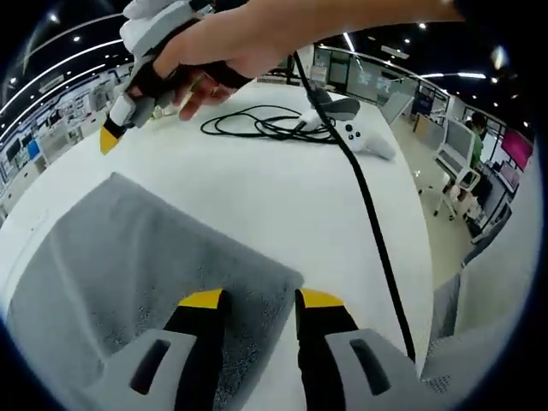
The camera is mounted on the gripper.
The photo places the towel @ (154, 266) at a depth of 133 mm.
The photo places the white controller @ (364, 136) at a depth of 290 mm.
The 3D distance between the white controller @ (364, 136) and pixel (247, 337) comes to 353 mm.
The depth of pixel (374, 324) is 105 mm.
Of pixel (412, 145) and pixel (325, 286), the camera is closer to pixel (325, 286).
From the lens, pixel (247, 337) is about 101 mm away.
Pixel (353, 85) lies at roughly 4376 mm from the camera.
